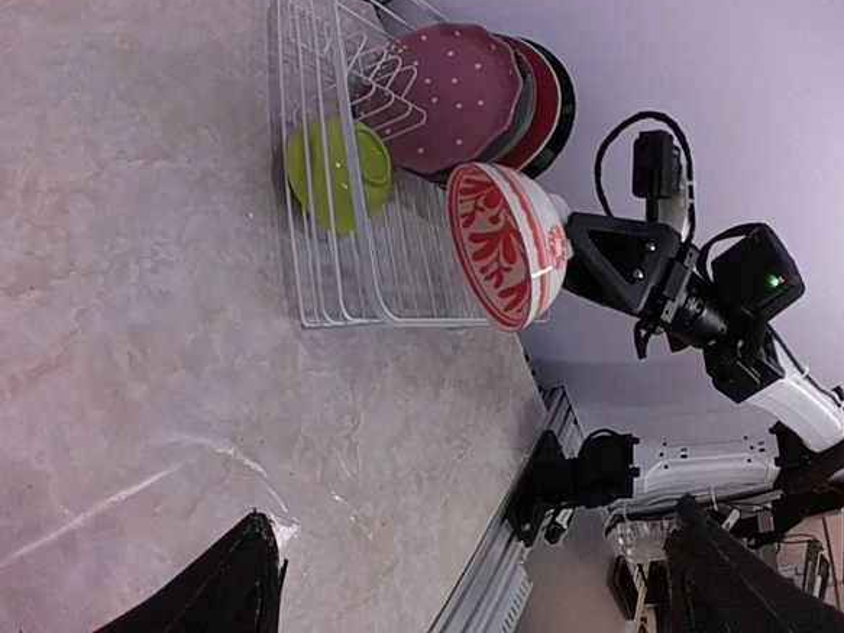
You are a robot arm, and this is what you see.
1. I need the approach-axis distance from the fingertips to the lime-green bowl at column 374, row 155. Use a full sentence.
Counting only the direction the gripper points, the lime-green bowl at column 374, row 155 is ahead of the jaw tips by 40.1 centimeters.
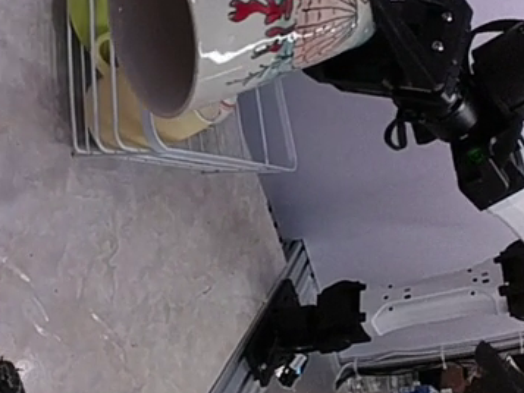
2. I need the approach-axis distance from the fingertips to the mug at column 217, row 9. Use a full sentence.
Counting only the direction the gripper points, the mug at column 217, row 9 is ahead of the jaw tips by 15.1 centimeters.
